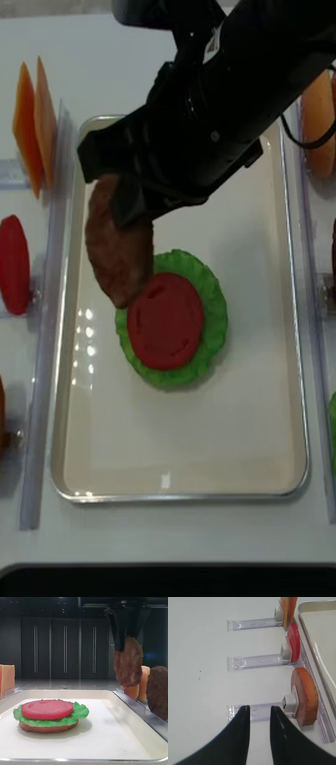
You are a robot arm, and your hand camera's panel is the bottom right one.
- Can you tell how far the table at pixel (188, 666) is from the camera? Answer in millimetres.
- Somewhere near 393 millimetres.
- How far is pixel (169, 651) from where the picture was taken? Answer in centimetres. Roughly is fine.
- That's 41 centimetres.
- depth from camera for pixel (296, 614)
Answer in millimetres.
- It's roughly 449 millimetres from the lens.
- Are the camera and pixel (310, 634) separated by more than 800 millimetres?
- no
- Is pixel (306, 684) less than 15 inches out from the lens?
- yes
